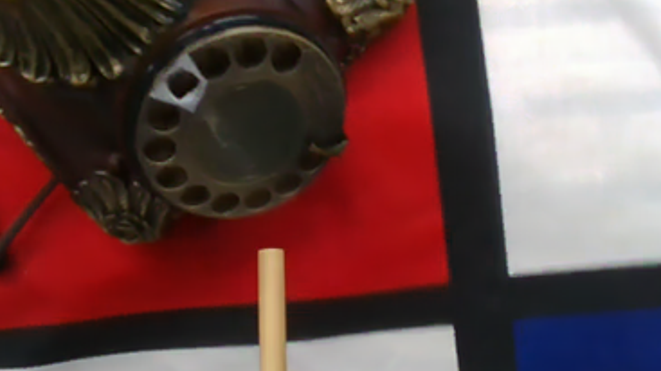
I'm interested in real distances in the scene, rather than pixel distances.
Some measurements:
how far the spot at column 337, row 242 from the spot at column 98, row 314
129 millimeters
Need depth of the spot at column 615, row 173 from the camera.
373 millimeters
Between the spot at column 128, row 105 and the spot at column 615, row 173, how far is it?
217 millimeters
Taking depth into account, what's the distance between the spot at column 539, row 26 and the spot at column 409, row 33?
57 millimeters
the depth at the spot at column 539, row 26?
372 millimeters
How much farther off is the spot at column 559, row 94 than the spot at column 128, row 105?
81 millimeters
